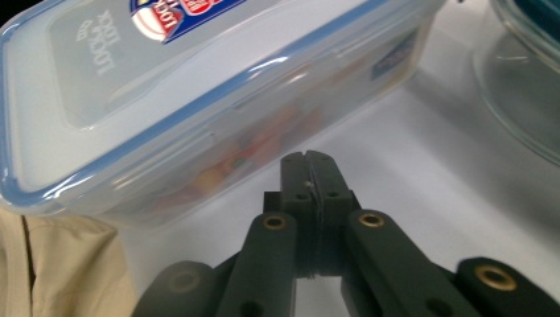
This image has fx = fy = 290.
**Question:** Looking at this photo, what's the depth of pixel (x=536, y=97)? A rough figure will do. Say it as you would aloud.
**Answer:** fourteen centimetres

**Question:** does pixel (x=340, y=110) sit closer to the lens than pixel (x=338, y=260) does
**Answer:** no

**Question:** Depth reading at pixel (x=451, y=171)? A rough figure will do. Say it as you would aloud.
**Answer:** fourteen centimetres

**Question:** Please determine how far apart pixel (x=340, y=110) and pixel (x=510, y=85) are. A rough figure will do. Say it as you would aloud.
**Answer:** nine centimetres

